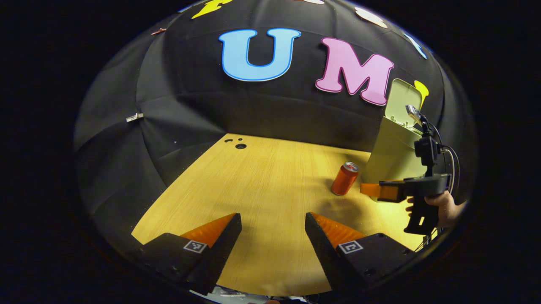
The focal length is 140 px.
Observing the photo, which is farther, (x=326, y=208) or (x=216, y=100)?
(x=216, y=100)

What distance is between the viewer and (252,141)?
2.284ft

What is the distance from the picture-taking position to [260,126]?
658 millimetres

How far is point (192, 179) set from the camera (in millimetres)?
413

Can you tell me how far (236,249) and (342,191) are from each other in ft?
1.183

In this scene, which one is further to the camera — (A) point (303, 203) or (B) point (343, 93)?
(B) point (343, 93)

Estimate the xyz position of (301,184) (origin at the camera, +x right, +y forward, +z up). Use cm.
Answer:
(10.4, 44.1, -10.5)

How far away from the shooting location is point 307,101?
521 mm

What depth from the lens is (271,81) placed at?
477 mm

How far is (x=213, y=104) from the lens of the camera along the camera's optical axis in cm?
58.1

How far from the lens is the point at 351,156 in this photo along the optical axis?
629 mm

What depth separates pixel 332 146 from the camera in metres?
0.670

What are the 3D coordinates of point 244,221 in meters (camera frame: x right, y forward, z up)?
(-0.069, 0.300, -0.186)

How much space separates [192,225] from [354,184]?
22.10 inches

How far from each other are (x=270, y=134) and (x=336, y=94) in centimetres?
39.5

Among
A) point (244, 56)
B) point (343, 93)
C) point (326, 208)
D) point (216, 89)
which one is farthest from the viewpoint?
point (216, 89)

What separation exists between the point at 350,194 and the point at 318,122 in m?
0.387

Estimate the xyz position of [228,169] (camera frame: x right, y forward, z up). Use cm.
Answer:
(-15.9, 48.7, -5.2)

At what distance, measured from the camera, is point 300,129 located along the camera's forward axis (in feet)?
2.089

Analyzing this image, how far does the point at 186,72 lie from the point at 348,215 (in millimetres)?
943

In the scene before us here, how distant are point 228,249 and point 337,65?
0.662m

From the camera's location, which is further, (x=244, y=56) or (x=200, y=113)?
(x=200, y=113)

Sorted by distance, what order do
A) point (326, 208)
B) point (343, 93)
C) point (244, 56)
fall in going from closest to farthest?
1. point (326, 208)
2. point (244, 56)
3. point (343, 93)
